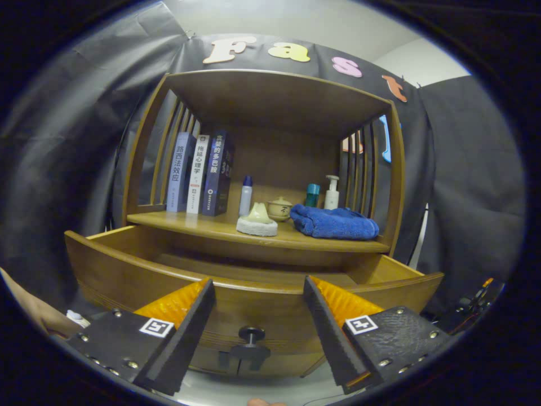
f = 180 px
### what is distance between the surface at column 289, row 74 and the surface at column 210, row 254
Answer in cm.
54.1

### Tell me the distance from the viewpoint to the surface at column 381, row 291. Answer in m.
0.155

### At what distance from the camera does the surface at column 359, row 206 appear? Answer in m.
0.475

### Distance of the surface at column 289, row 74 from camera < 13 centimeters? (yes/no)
No

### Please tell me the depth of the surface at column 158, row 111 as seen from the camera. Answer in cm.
30.8

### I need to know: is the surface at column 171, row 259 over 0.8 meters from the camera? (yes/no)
No

